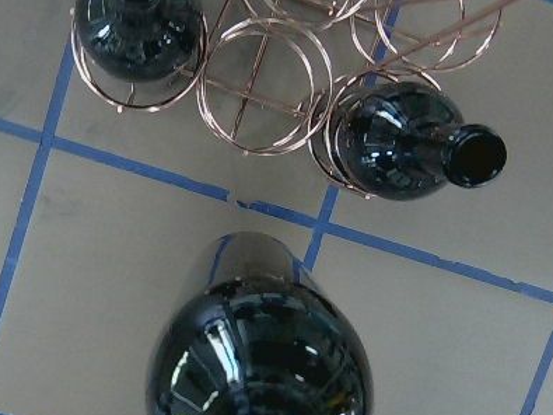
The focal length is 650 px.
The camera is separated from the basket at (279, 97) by fifty-three centimetres.
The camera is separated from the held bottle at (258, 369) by eighteen centimetres.
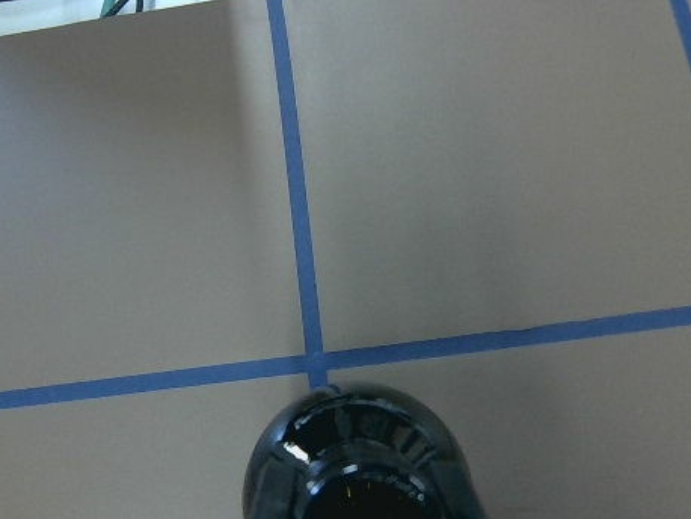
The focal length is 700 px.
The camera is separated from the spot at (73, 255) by forty-one centimetres.
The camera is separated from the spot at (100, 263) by forty centimetres.
